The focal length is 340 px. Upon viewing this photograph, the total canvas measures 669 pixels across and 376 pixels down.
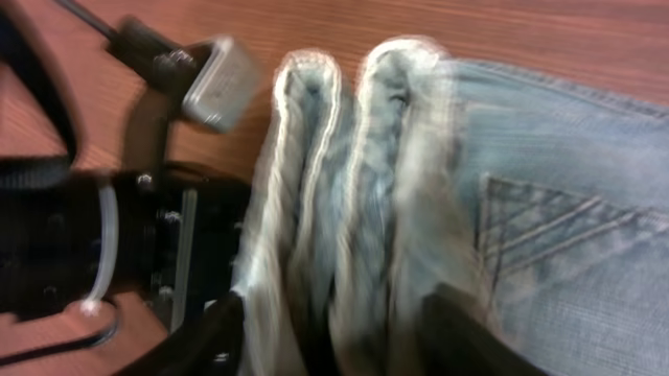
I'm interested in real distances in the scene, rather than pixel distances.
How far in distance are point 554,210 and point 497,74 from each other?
3.45 inches

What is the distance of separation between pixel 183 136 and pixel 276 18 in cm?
13.5

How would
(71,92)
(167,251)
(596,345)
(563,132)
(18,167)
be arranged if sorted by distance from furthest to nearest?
(71,92) → (563,132) → (596,345) → (167,251) → (18,167)

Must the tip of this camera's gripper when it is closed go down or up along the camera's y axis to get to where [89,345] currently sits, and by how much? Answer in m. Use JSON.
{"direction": "down", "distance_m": 0.117}

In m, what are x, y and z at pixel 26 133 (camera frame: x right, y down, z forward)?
(-0.394, -0.069, 0.434)

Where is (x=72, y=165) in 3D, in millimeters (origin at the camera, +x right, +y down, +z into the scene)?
(-103, -8, 133)

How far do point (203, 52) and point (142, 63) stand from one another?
0.039m

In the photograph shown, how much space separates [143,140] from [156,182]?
0.033 meters

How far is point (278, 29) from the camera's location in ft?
0.939

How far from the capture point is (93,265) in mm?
129

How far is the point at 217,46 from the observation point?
16.4cm

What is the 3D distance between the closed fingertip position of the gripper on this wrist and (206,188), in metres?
0.082

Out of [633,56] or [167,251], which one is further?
[633,56]

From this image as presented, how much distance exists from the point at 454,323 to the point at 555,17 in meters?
0.210

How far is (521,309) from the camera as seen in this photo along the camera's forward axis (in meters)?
0.182

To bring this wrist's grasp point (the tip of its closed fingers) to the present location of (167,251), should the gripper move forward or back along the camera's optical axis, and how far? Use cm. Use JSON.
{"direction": "forward", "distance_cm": 5.2}

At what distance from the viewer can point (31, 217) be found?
4.51 inches

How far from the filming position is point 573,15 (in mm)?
195

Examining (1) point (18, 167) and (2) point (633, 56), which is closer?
(1) point (18, 167)

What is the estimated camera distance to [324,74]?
167mm

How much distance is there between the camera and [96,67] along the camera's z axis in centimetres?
39.3

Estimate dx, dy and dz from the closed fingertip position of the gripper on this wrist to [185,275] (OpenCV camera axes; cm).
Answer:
(-6.2, 0.3, 4.9)

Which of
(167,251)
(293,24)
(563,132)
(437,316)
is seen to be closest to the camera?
(437,316)

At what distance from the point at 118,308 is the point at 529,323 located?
13.22 inches

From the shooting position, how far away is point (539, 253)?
0.183 meters

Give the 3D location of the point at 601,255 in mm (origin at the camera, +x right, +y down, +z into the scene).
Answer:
(139, 35, 172)

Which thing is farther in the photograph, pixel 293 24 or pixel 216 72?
pixel 293 24
